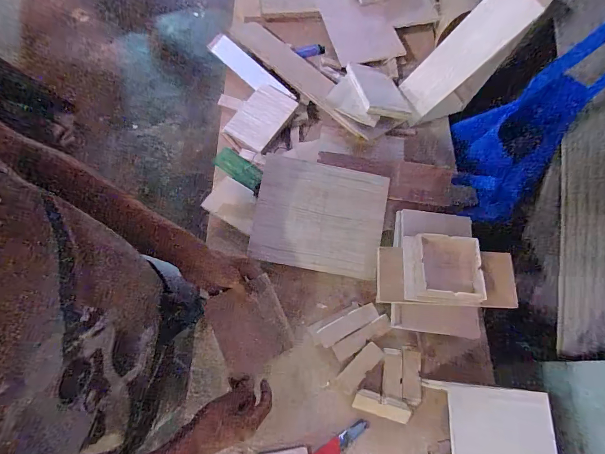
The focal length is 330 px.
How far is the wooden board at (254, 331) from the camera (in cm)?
53.0
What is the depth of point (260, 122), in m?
0.72
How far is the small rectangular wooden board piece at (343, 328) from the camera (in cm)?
60.2
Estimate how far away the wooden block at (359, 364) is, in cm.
57.1
